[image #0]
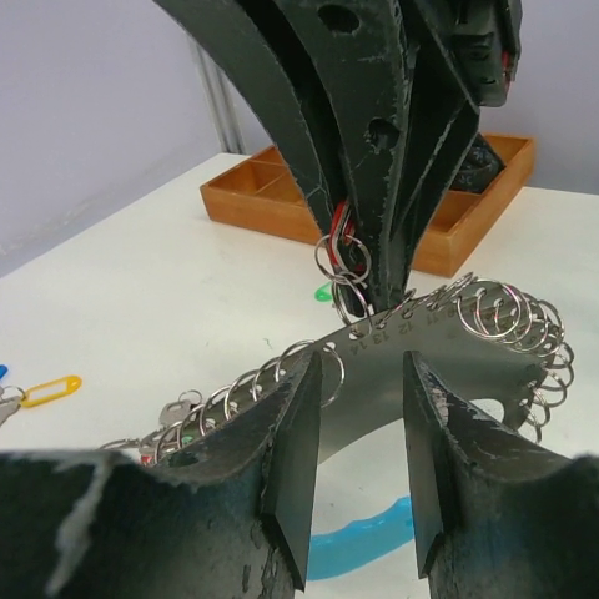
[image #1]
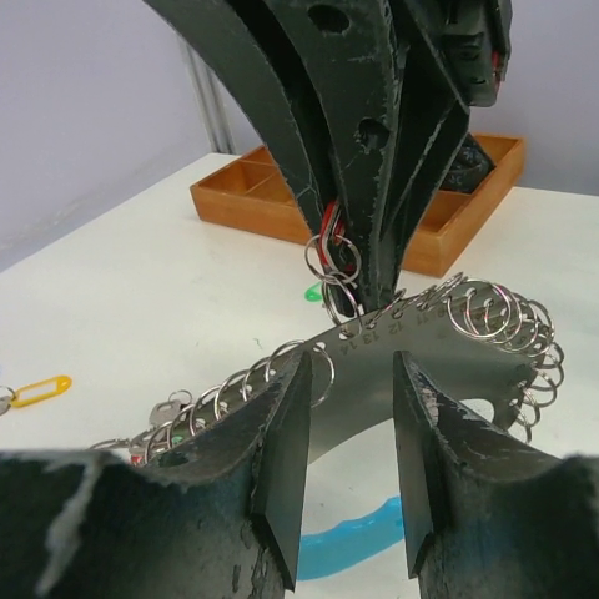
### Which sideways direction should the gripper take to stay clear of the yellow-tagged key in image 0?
right

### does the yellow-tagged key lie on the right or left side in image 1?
left

